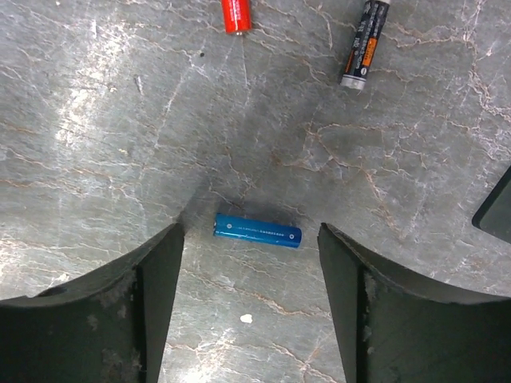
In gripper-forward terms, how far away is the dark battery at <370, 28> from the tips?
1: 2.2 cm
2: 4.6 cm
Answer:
2: 4.6 cm
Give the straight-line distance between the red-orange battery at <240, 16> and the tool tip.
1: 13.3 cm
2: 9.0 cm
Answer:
2: 9.0 cm
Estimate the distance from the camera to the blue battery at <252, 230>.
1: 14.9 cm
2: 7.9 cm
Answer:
1: 14.9 cm
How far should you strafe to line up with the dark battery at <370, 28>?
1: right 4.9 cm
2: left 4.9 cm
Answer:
1: right 4.9 cm
